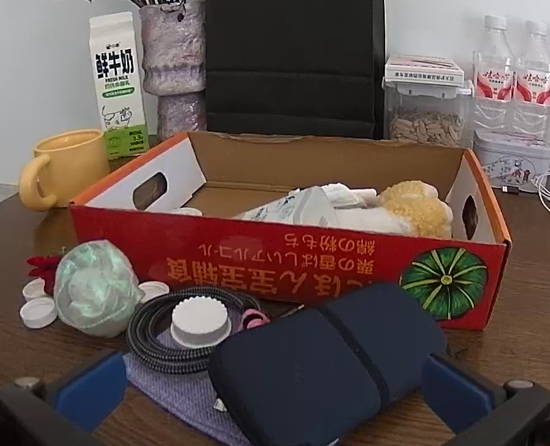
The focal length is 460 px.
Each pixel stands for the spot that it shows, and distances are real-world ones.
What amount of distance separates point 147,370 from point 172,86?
0.52 m

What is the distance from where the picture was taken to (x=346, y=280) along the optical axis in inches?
11.92

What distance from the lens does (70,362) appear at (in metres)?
0.28

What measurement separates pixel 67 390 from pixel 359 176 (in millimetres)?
442

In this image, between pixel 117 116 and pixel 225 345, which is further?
pixel 117 116

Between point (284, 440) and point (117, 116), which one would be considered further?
point (117, 116)

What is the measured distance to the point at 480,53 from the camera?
58.7 cm

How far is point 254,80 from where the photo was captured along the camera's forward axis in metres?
0.64

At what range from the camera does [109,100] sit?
66.4 centimetres

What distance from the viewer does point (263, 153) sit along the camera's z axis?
0.52 metres

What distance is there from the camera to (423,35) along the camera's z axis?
0.63 meters

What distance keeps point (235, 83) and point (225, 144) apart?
0.554 ft

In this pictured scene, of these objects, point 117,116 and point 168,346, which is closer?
point 168,346

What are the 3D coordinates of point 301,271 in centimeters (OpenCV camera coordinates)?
(1.8, 3.3, 30.8)

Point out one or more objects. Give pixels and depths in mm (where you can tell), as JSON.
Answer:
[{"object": "red cardboard box", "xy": [275, 258], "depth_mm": 308}, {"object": "lilac cloth bag", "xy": [177, 393], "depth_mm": 247}, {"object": "white ribbed lid", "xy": [201, 322], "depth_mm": 287}, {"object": "coiled cable", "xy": [156, 327]}, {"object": "navy pouch", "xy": [324, 369], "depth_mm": 217}, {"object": "pale green wad", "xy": [97, 289], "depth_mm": 276}]

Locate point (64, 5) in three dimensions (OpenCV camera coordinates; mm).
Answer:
(-449, -473, 826)

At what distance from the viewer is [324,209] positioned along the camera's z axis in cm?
33.0

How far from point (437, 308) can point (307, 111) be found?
0.40m
